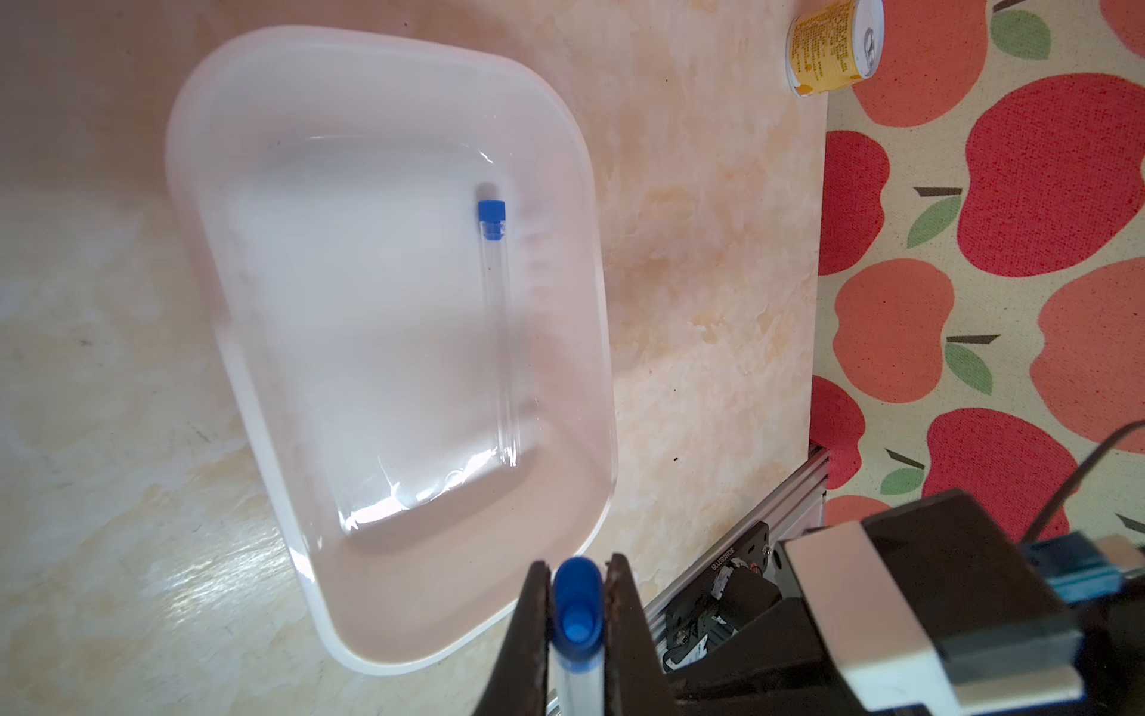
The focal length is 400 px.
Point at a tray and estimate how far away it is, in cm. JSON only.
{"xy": [383, 75], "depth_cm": 15.4}
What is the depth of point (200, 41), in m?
0.16
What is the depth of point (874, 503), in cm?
61.8
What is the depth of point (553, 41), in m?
0.26
